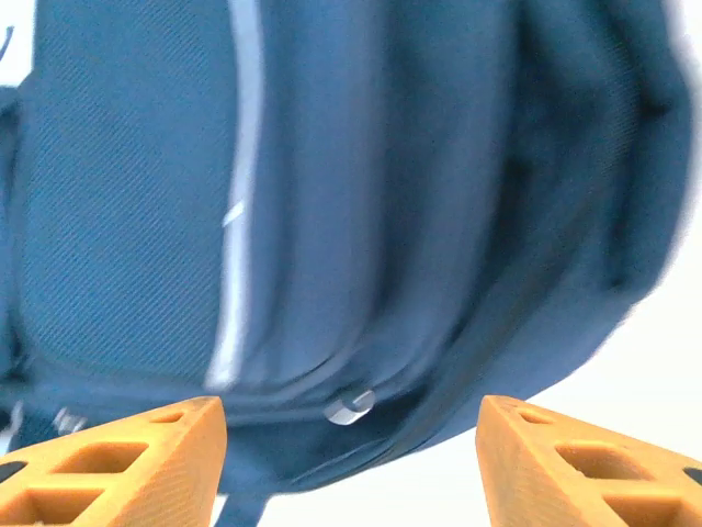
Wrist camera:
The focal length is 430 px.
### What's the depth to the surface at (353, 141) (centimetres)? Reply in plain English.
In camera coordinates, the surface at (353, 141) has a depth of 13.1 centimeters.

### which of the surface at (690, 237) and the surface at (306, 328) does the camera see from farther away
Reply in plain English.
Given the surface at (690, 237) and the surface at (306, 328), the farther one from the lens is the surface at (690, 237).

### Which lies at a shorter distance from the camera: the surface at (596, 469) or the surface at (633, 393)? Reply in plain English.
Of the surface at (596, 469) and the surface at (633, 393), the camera is closer to the surface at (596, 469).

